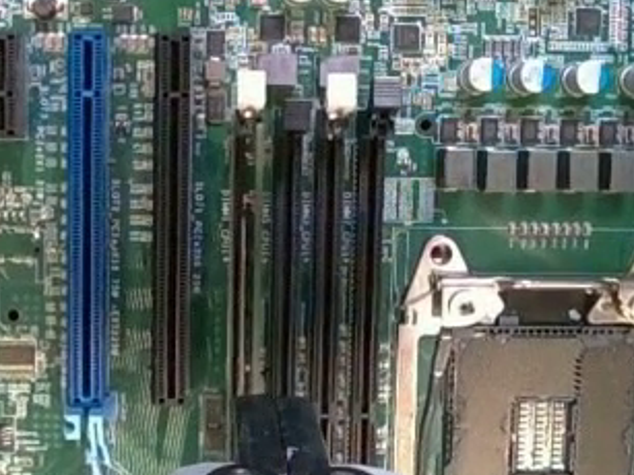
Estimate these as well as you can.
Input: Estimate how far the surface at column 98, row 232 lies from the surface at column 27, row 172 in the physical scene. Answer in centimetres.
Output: 2.5 cm
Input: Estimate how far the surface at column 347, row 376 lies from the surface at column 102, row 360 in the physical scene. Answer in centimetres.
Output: 6.2 cm
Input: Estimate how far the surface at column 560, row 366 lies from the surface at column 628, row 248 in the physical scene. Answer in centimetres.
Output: 3.5 cm
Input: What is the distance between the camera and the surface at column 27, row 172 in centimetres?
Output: 19.5 cm
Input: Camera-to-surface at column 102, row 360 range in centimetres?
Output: 19.7 cm
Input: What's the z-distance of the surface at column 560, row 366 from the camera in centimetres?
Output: 21.9 cm
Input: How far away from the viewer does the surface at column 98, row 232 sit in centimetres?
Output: 19.2 cm
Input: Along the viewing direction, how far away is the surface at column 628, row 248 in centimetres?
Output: 22.0 cm
